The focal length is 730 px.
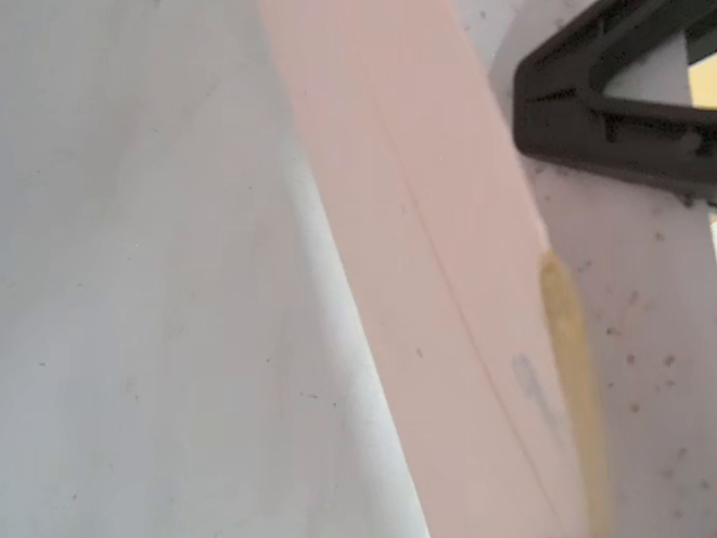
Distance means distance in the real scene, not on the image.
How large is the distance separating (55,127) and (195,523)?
4.17 inches

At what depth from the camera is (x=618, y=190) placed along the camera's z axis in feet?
0.328

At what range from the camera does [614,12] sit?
0.100 meters

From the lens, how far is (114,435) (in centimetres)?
22.7

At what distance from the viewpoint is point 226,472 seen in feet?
0.752

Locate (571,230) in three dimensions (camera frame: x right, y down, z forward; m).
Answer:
(0.031, -0.005, 0.104)

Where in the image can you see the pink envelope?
[375, 109]

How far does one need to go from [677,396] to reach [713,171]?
0.099 ft

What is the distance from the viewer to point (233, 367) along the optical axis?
0.230m

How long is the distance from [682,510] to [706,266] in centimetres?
3.2

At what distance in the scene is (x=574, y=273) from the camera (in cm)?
10.3

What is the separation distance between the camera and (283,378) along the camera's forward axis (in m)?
0.231

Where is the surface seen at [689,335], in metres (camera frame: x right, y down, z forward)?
(0.045, 0.009, 0.094)

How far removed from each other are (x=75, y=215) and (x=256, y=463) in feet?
0.259

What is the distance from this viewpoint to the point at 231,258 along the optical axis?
23.0cm
